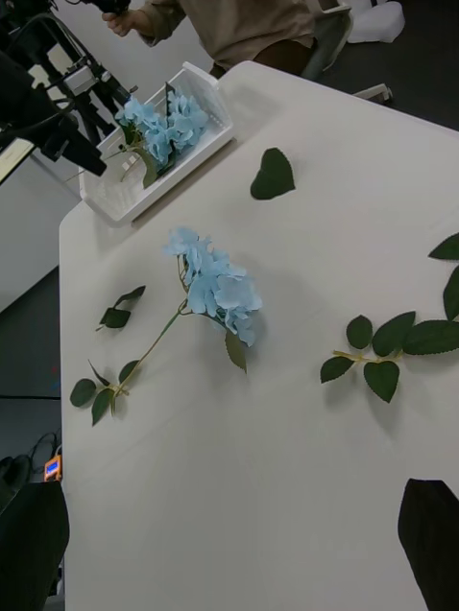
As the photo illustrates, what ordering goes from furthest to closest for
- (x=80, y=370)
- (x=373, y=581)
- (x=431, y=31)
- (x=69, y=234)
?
(x=431, y=31) → (x=69, y=234) → (x=80, y=370) → (x=373, y=581)

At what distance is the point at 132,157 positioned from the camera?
998 mm

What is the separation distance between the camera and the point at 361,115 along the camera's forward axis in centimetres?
62.5

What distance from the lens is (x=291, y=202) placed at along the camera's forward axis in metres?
0.602

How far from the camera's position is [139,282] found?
715mm

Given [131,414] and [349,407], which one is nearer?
[349,407]

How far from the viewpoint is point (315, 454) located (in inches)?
14.74

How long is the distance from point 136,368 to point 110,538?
23.0 cm

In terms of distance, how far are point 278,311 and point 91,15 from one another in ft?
7.886

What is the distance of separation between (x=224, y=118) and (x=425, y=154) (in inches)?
17.85

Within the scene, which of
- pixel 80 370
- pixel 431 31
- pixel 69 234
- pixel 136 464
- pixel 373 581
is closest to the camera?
pixel 373 581

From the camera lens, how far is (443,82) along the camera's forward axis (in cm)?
163.8

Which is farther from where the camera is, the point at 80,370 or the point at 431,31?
the point at 431,31

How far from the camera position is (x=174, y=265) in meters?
0.683

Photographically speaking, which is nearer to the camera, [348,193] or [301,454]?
[301,454]

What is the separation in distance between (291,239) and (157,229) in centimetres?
34.1

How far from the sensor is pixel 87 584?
43.1 centimetres

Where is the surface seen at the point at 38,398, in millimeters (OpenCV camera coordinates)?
(-1066, 521, 2082)

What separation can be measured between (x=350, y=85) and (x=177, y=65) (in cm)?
109.7

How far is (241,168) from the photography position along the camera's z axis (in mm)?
741

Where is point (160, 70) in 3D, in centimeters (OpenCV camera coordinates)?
(-43.1, -147.9, 234.7)

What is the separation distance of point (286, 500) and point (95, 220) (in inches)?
34.06

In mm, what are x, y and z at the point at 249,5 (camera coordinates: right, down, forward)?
(55, -846, 1051)
